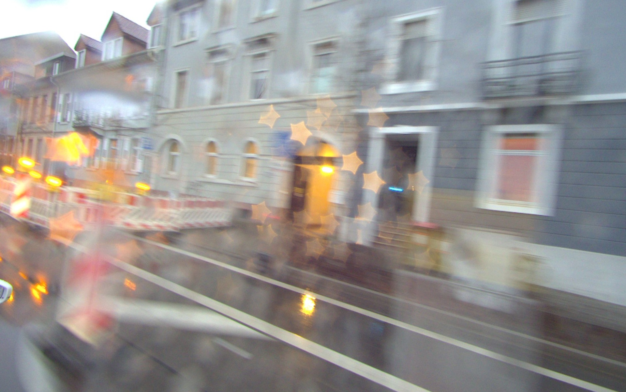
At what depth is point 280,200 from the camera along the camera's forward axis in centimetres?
1347

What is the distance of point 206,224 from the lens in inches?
434

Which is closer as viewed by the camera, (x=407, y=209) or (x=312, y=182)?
(x=407, y=209)

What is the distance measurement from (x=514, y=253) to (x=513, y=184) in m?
4.17

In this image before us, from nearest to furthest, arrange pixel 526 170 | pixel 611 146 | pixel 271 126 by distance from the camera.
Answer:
pixel 611 146
pixel 526 170
pixel 271 126

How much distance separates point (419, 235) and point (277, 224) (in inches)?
237

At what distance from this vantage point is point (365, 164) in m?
11.3

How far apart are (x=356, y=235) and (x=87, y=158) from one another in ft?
70.8

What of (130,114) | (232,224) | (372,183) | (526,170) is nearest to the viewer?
(526,170)

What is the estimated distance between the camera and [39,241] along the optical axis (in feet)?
25.5

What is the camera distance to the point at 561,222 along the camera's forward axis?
826 centimetres

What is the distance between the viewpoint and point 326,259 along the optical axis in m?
6.89

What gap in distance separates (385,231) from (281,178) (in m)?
4.76

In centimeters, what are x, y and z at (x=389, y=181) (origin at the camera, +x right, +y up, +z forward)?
(281, 82, 1199)

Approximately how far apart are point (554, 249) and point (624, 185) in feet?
6.73

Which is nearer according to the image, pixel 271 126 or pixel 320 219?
pixel 271 126

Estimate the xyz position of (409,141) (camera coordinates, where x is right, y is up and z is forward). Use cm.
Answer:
(346, 220, 1172)

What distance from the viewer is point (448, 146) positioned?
9849 millimetres

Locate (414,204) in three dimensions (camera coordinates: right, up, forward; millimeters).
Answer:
(3641, 19, 11691)

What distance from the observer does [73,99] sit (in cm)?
2502

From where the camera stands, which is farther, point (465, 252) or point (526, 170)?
point (526, 170)

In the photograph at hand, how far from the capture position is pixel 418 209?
1030cm

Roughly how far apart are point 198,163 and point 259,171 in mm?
4243
